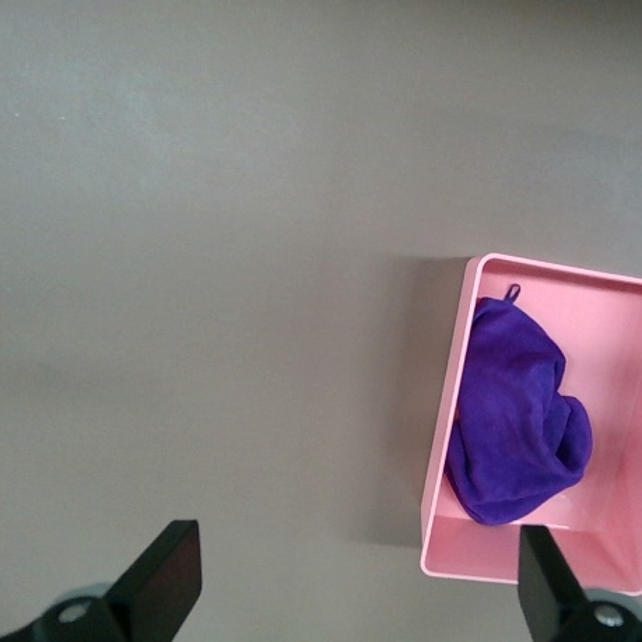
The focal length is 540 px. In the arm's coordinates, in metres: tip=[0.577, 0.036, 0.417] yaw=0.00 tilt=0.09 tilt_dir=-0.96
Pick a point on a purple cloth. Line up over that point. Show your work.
Purple cloth: at (519, 448)
Where the gripper would land: (366, 319)
Error right in the picture ≈ 0.162 m
Error up in the picture ≈ -0.137 m
Picture right, in the arm's axes = (cos(yaw), sin(yaw)) = (cos(0.00), sin(0.00)) = (1.000, 0.000)
Picture up, in the arm's axes = (-sin(yaw), cos(yaw)) = (0.000, 1.000)
Move = error right * picture right + error up * picture up = 0.162 * (1.000, 0.000) + (-0.137) * (0.000, 1.000) = (0.162, -0.137) m
Target = tip + move = (0.577, 0.036) + (0.162, -0.137) = (0.739, -0.101) m
Length of the move = sqrt(0.162^2 + (-0.137)^2) = 0.212 m
Lined up before the move (within 0.02 m)? 0.212 >= 0.02, so no
